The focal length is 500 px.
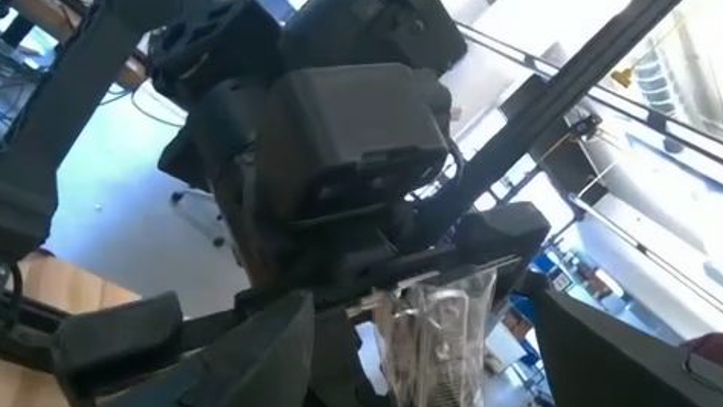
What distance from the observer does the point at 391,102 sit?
0.505ft

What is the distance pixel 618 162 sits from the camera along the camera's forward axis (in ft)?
16.734

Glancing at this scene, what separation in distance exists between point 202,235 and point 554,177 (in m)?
4.005

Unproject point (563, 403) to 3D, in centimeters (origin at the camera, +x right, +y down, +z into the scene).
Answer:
(3.9, 3.8, 9.0)

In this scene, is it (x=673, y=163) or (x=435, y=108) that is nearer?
(x=435, y=108)

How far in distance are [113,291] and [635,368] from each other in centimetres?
74.0

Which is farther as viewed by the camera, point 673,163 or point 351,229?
point 673,163

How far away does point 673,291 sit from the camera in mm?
4680

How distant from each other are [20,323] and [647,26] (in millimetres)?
752

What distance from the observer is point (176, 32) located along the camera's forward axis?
0.279 m

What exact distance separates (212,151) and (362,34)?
8.5 centimetres

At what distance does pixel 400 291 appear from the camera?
13.1 cm

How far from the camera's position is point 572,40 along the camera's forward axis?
4123 millimetres

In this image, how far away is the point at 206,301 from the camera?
2.565 metres

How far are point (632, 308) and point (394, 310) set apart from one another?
18.236 feet

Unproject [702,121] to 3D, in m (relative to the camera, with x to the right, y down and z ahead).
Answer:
(2.640, -0.640, 3.680)

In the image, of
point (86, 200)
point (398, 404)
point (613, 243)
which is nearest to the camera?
point (398, 404)

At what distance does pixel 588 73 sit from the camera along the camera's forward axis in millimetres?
555

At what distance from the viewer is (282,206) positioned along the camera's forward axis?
0.161 metres

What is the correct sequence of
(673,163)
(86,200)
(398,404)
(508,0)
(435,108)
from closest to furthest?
(398,404), (435,108), (86,200), (673,163), (508,0)

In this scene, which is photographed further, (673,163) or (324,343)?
(673,163)

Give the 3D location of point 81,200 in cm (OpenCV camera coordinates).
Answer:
(-134.0, -1.2, 243.7)

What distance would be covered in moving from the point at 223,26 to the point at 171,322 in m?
0.155
